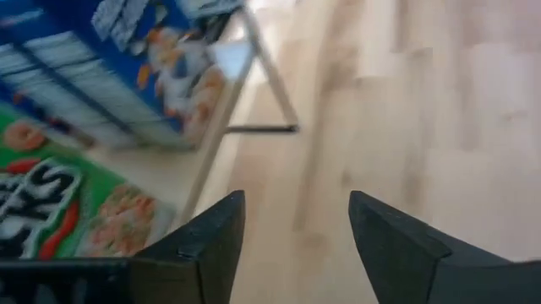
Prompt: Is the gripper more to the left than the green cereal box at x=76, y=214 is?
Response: no

